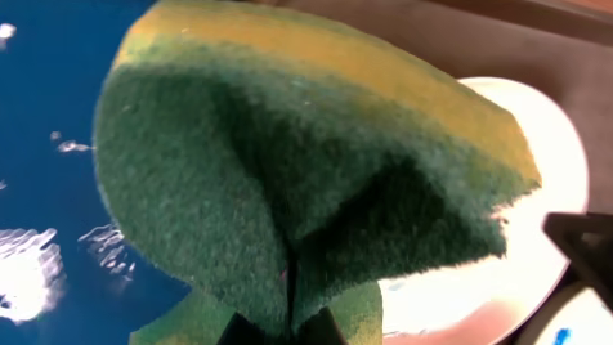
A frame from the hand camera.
Is the spot at pixel (80, 267) nearer the camera than the folded green-and-yellow sponge at (298, 175), or is it the reverse?
the folded green-and-yellow sponge at (298, 175)
Is the spot at pixel (34, 71) nearer the camera than the spot at pixel (339, 149), or is it the reverse?
the spot at pixel (339, 149)
Is the spot at pixel (576, 57) nearer the camera than the spot at pixel (273, 152), or is it the reverse?
the spot at pixel (273, 152)
